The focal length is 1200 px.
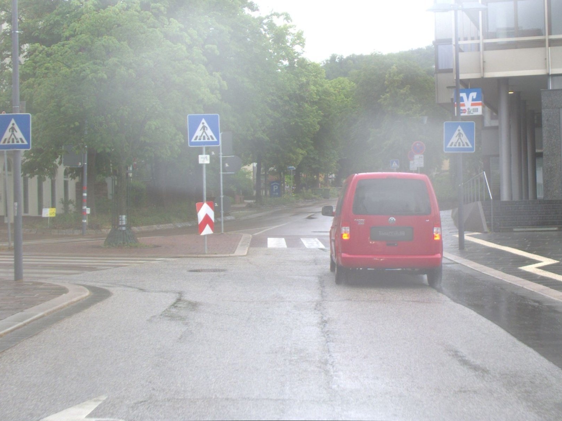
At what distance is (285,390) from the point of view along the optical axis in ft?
30.3

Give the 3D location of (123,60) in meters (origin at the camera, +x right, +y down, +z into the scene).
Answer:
(-3.75, -3.56, 28.71)

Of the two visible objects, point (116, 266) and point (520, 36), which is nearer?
point (116, 266)

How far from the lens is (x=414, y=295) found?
17803 millimetres

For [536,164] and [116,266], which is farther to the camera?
[536,164]

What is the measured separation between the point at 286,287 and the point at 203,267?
549 centimetres

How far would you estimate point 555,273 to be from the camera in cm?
2126

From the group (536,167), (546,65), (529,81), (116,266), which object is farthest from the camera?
(536,167)

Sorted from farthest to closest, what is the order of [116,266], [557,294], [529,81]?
[529,81] → [116,266] → [557,294]

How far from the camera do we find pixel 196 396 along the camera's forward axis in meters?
8.94

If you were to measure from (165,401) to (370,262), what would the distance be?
9.97 m

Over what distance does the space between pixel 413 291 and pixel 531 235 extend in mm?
11481

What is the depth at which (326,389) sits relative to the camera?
938 cm

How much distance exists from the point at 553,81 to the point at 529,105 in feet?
9.97

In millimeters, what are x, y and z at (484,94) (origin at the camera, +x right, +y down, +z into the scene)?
(7867, -4473, 46613)

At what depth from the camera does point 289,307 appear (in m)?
15.7

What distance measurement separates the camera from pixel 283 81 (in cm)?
5241

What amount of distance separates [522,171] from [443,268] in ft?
98.9

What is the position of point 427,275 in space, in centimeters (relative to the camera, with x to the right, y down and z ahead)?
(233, 103, 1919)

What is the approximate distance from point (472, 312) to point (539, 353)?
12.9 ft

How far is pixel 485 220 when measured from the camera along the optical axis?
120 ft

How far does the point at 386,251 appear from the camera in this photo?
18536 mm

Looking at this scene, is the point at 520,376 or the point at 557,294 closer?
the point at 520,376
